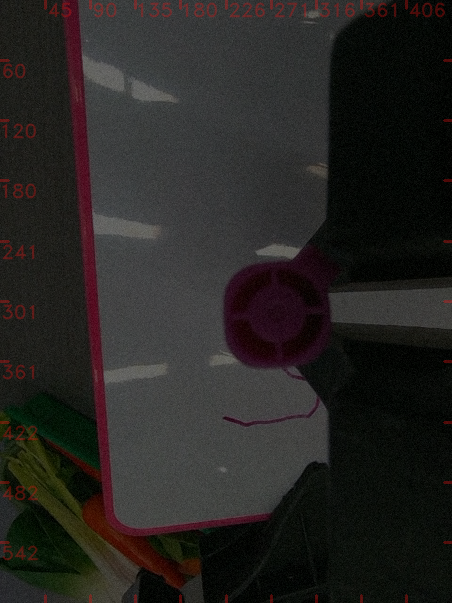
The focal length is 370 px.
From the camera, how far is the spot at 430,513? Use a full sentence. Measured from the camera, the spot at 430,513 is 1.1 in away.
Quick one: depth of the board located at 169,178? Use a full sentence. From the viewpoint of this photo, the board located at 169,178 is 6.6 in away.
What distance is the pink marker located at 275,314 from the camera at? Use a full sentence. The pink marker located at 275,314 lies at roughly 2.5 in from the camera.
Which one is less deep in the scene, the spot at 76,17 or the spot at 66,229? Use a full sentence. The nearer to the camera, of the spot at 76,17 and the spot at 66,229, is the spot at 76,17.
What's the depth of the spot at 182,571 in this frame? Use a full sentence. The spot at 182,571 lies at roughly 19.0 in from the camera.
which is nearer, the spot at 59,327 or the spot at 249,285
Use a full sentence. In this photo, of the spot at 59,327 and the spot at 249,285, the one closer to the camera is the spot at 249,285.
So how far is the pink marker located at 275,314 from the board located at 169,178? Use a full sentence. The distance of the pink marker located at 275,314 from the board located at 169,178 is about 4.9 in.
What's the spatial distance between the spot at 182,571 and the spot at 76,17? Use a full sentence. The spot at 182,571 and the spot at 76,17 are 22.8 in apart.
